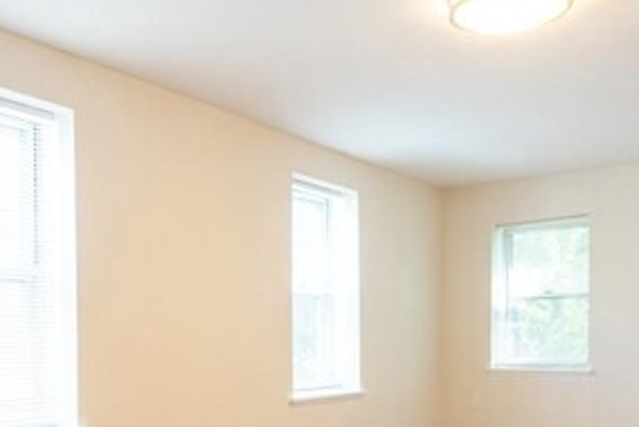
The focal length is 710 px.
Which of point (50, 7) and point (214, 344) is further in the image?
point (214, 344)

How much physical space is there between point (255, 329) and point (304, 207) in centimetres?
110

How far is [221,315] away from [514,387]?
2.88m

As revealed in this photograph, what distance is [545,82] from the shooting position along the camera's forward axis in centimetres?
367

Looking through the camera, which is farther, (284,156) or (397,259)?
(397,259)

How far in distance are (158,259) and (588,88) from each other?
2.37 meters

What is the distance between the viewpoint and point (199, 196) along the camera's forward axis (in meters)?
3.87

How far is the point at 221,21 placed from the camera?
9.73 feet

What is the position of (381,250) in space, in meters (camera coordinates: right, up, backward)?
(0.47, -0.30, -5.40)

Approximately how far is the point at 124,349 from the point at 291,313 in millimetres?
1366

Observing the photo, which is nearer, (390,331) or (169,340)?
(169,340)

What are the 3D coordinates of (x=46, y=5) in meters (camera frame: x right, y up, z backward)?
(-1.05, 0.78, -2.82)

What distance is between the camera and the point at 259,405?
412cm

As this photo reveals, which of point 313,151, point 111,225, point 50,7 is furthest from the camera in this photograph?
point 313,151

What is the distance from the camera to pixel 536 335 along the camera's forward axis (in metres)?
5.68

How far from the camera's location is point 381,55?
332 centimetres

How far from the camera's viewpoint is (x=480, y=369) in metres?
5.85

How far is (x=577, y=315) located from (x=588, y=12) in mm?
3185

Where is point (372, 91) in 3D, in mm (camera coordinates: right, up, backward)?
(271, 618, -3793)

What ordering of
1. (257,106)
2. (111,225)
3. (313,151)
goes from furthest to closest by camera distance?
(313,151) > (257,106) > (111,225)

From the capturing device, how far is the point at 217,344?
3870 mm

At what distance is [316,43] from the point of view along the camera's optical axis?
3196 mm

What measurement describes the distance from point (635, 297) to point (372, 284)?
1935 mm
